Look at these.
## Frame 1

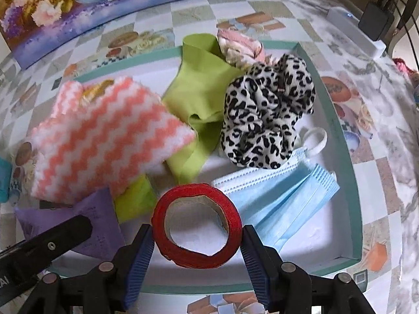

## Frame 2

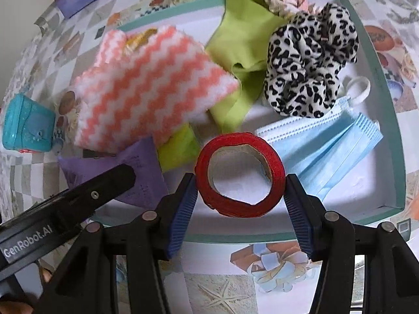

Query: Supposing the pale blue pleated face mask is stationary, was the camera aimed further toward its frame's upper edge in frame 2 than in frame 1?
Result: No
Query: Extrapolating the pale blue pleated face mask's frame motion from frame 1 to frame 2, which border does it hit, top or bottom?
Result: Top
